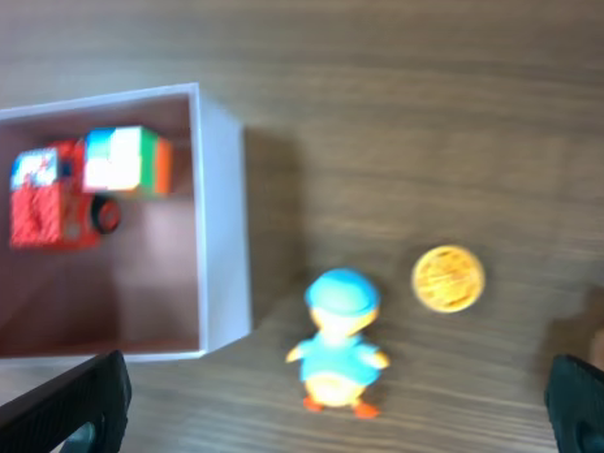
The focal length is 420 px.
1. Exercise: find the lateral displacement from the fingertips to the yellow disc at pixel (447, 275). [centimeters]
Right: 8.1 cm.
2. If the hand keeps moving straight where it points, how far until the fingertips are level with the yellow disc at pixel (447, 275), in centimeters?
21.0 cm.
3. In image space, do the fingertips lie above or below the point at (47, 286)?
Below.
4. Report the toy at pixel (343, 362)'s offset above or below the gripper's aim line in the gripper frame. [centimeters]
Down: 16.1 cm.
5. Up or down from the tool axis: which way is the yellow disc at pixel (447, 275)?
Down.
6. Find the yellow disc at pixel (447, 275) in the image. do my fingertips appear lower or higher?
Lower.
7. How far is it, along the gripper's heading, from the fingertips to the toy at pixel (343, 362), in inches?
6.8 in.
